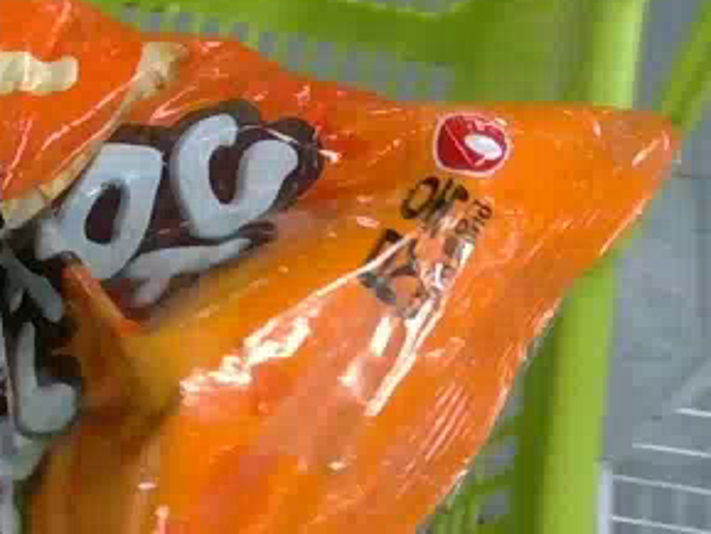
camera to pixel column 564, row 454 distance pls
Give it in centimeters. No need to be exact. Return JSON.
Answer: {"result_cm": 23}
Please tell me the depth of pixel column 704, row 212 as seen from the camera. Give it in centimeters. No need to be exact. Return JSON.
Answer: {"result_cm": 131}
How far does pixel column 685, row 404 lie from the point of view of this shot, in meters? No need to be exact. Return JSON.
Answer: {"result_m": 0.58}
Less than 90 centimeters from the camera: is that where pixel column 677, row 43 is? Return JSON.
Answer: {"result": false}
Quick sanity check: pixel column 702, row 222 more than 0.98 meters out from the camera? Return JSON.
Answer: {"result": true}
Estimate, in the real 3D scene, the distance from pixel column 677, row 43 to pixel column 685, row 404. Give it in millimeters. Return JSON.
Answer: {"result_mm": 969}
